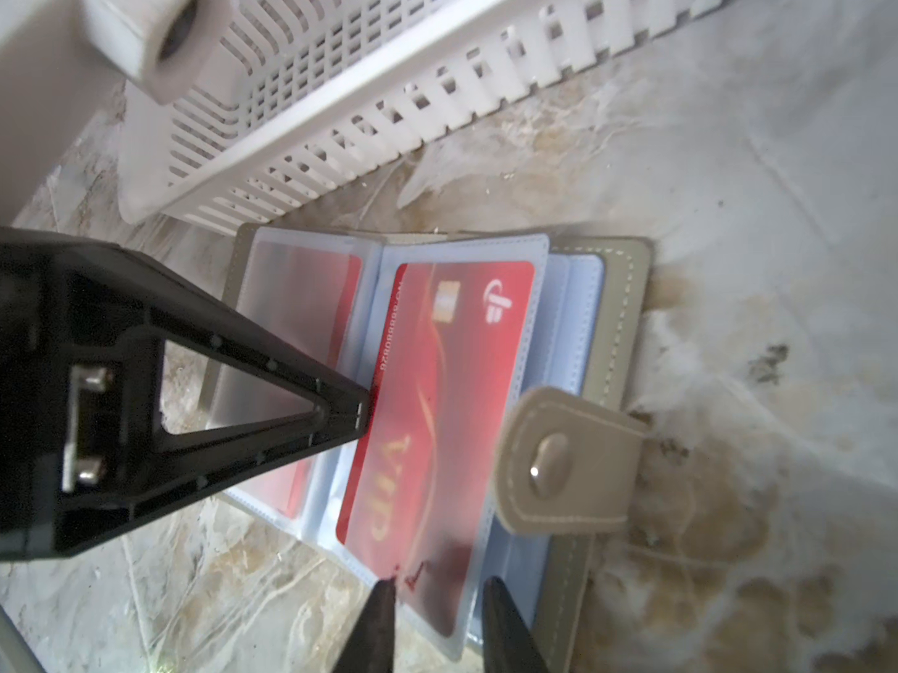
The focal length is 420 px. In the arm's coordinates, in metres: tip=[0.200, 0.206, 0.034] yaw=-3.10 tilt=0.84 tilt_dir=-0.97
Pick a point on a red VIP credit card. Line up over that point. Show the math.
Red VIP credit card: at (411, 510)
Going straight down, the gripper lands at: (448, 598)
Gap right in the image ≈ -0.013 m
Gap up in the image ≈ 0.018 m
Image right, in the arm's axes = (cos(yaw), sin(yaw)) = (cos(-3.10), sin(-3.10)) = (-0.999, -0.042)
Image up, in the arm's axes = (-sin(yaw), cos(yaw)) = (0.042, -0.999)
Move = gap right × image right + gap up × image up = -0.013 × (-0.999, -0.042) + 0.018 × (0.042, -0.999) = (0.014, -0.017) m
Target = tip + move = (0.200, 0.206) + (0.014, -0.017) = (0.214, 0.189) m
Length of the move = √(0.014² + (-0.017)²) = 0.022 m
Lined up before moving (within 0.02 m)? 0.022 ≥ 0.02, so no
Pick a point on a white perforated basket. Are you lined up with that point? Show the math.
White perforated basket: at (284, 83)
Going straight down, the gripper lands at: (448, 598)
Gap right in the image ≈ -0.089 m
Gap up in the image ≈ 0.185 m
Image right, in the arm's axes = (cos(yaw), sin(yaw)) = (cos(-3.10), sin(-3.10)) = (-0.999, -0.042)
Image up, in the arm's axes = (-sin(yaw), cos(yaw)) = (0.042, -0.999)
Move = gap right × image right + gap up × image up = -0.089 × (-0.999, -0.042) + 0.185 × (0.042, -0.999) = (0.097, -0.181) m
Target = tip + move = (0.200, 0.206) + (0.097, -0.181) = (0.297, 0.025) m
Length of the move = √(0.097² + (-0.181)²) = 0.205 m
Lined up (within 0.02 m)? 0.205 ≥ 0.02, so no
